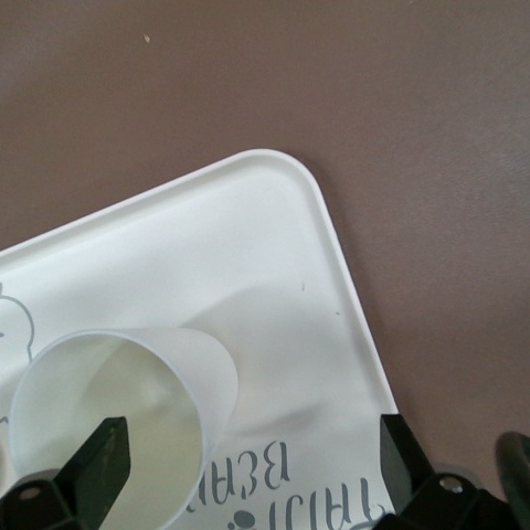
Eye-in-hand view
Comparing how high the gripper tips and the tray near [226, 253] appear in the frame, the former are lower.
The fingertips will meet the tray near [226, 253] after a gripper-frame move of 0.02 metres to the left, 0.06 metres up and 0.07 metres forward.
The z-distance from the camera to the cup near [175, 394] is 0.23 metres.
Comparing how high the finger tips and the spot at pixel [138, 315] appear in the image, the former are lower.
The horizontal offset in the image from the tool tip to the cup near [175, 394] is 0.05 metres to the left.
